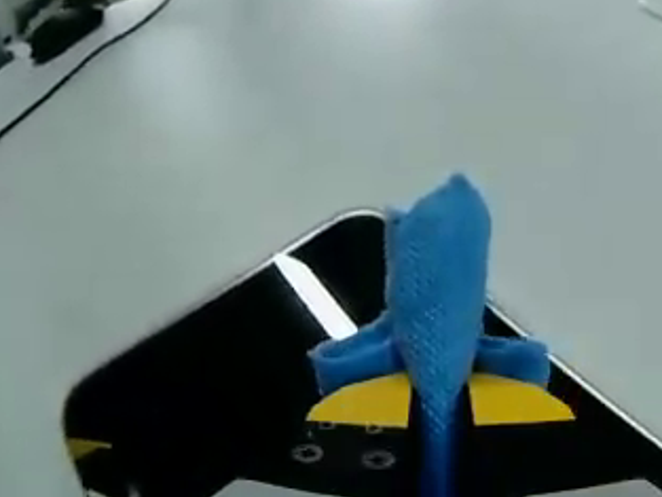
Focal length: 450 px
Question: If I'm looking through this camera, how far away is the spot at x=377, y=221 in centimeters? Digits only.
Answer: 18

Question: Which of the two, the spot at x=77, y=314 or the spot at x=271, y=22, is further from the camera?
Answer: spot at x=271, y=22

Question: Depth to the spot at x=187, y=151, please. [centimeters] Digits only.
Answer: 24

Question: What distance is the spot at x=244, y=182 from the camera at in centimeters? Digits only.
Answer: 21

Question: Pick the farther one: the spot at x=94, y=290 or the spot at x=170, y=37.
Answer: spot at x=170, y=37

